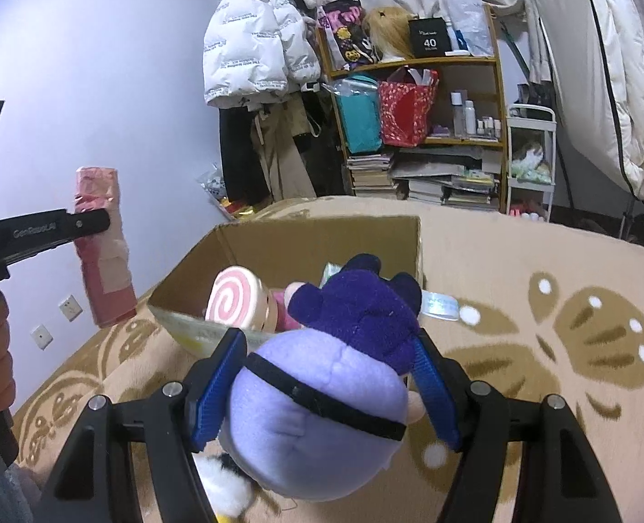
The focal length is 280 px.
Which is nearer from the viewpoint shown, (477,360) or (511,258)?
(477,360)

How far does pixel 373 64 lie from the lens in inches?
34.70

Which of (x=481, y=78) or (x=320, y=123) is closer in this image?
(x=481, y=78)

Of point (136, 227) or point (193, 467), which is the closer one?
point (193, 467)

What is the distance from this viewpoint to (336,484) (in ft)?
0.24

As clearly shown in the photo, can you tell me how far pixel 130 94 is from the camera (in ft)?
2.77

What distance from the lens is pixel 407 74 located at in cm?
81.0

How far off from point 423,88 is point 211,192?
100.0 cm

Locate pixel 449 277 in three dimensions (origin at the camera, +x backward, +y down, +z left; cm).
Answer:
(-33.6, 2.1, -16.4)

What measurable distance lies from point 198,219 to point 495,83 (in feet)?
4.97

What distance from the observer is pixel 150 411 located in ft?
0.19

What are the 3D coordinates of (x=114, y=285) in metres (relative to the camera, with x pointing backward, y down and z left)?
(-0.190, 0.021, 0.176)

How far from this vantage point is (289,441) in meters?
0.07

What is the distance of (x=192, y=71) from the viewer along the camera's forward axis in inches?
40.33

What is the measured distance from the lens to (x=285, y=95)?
3.426 feet

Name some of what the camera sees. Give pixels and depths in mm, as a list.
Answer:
- round pink-and-white swirl plush (236, 303): 241 mm
- open brown cardboard box (291, 240): 313 mm

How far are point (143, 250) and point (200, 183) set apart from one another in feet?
1.34

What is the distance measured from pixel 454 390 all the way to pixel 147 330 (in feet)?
1.52
